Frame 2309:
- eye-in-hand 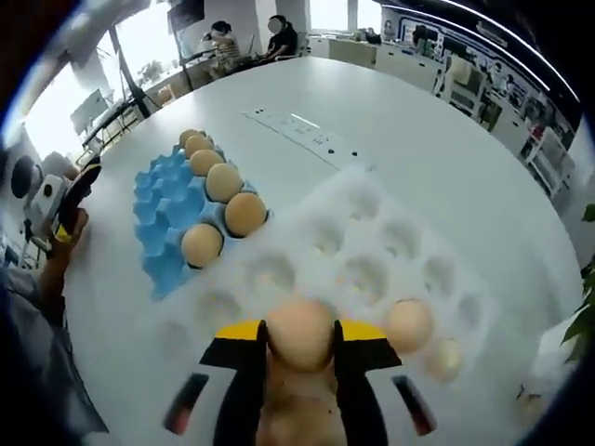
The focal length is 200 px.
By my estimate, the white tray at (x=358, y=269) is 14.7cm from the camera.
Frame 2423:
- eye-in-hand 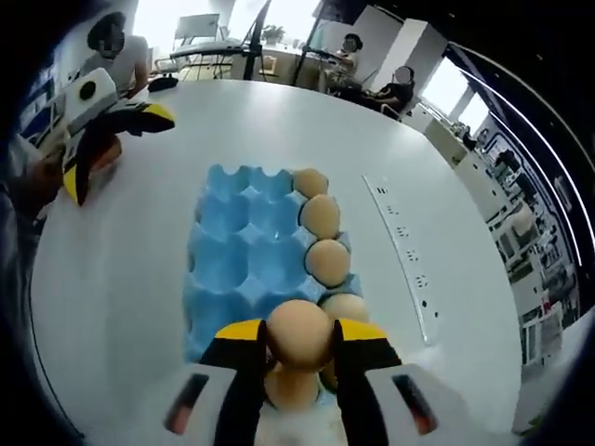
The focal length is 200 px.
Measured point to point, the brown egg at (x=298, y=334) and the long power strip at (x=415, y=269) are 23.1cm apart.
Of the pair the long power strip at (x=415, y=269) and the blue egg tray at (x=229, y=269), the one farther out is the long power strip.
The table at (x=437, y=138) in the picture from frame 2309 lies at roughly 29.2cm from the camera.
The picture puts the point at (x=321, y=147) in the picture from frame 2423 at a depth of 34.1cm.
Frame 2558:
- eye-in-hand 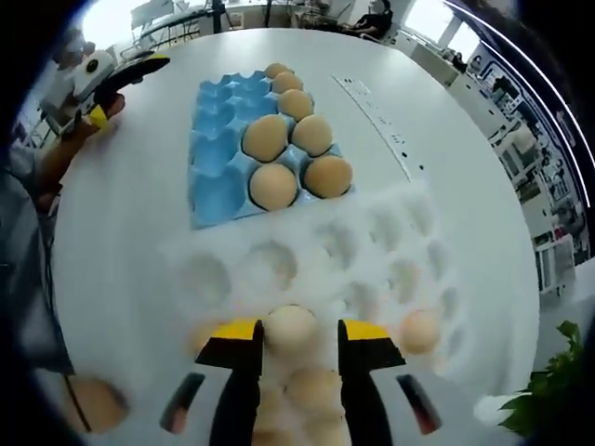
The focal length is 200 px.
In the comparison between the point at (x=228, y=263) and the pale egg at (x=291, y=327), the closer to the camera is the pale egg at (x=291, y=327).
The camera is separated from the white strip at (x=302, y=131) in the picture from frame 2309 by 29.2cm.
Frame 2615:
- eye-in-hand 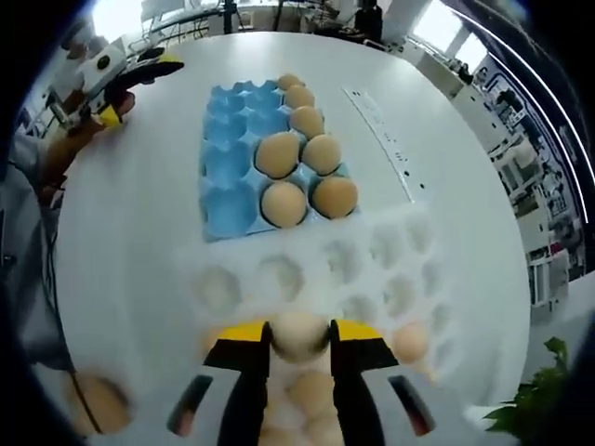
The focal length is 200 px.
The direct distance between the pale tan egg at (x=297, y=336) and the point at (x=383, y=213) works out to 14.9cm.
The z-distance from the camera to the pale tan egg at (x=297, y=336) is 9.5cm.
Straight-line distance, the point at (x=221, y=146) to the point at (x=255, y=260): 12.8cm.
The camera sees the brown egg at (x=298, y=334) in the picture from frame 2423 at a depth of 8.9cm.
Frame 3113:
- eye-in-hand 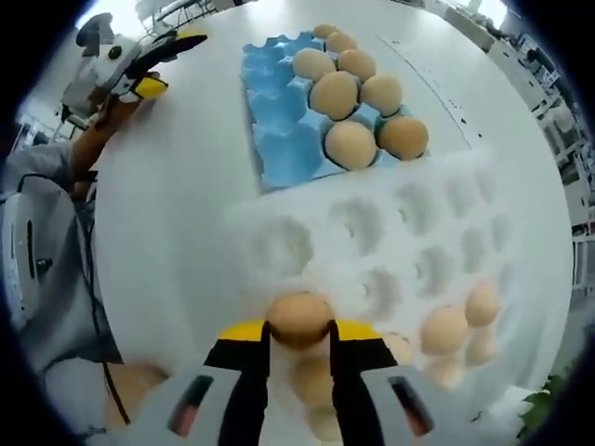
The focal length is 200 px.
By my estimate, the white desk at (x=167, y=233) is 17.2cm from the camera.
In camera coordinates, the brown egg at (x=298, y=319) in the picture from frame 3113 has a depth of 10.0cm.
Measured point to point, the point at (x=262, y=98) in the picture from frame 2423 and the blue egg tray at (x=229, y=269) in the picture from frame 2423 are 45.8cm apart.
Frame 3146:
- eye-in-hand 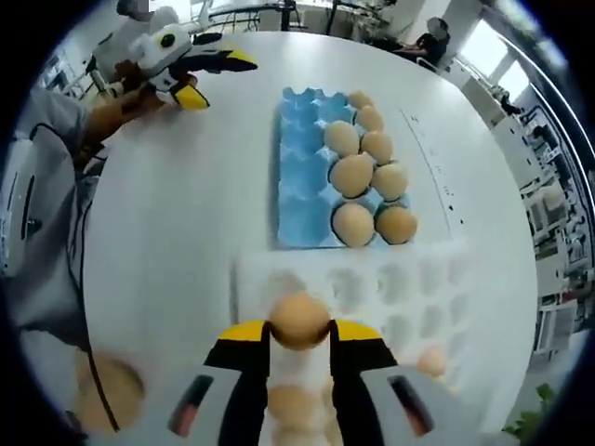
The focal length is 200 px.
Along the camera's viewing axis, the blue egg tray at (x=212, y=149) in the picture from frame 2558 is 16.9cm out.
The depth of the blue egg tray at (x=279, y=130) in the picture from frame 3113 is 15.1cm.
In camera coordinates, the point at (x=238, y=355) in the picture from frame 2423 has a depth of 6.9cm.
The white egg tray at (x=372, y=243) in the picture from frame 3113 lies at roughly 12.9cm from the camera.
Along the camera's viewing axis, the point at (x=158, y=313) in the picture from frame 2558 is 13.7cm out.
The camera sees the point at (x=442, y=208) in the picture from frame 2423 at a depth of 38.7cm.
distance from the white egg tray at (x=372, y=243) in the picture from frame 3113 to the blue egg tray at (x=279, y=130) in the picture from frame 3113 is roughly 11.8cm
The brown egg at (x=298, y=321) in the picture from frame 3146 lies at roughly 9.8cm from the camera.
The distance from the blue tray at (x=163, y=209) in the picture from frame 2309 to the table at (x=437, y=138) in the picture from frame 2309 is 47.3cm.
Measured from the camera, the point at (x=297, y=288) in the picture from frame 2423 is 14.9cm away.
